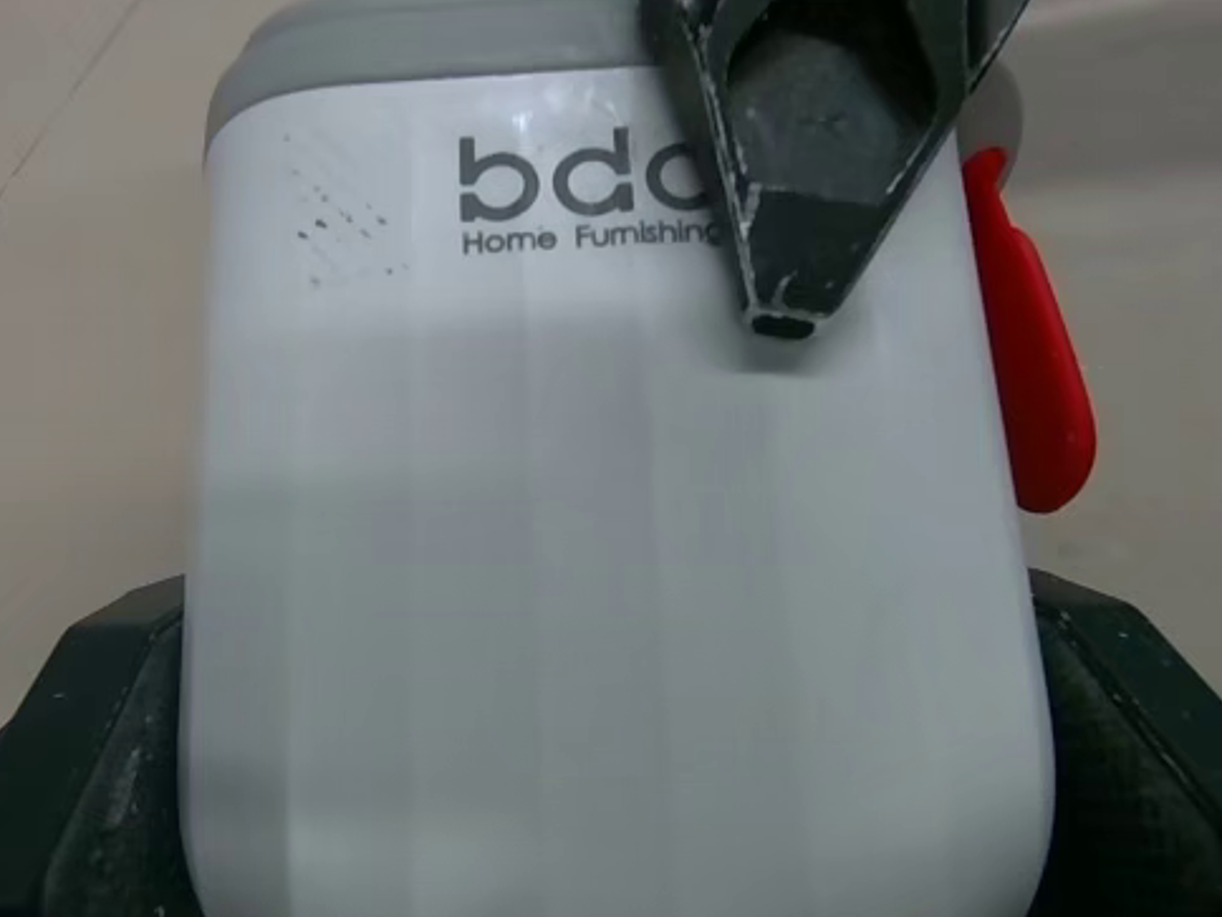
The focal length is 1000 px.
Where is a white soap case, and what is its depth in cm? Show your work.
Pixel: (612, 627)
Opposite edges: (195, 529), (1018, 529)
Apparent size = 1018 − 195 = 823 px
True size ≈ 5.7 cm
Distance = focal length × true size ÷ apparent size = 1000 × 5.7 ÷ 823 = 6.9 cm
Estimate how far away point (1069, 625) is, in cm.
7.4
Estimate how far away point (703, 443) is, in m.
0.07
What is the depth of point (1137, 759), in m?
0.06
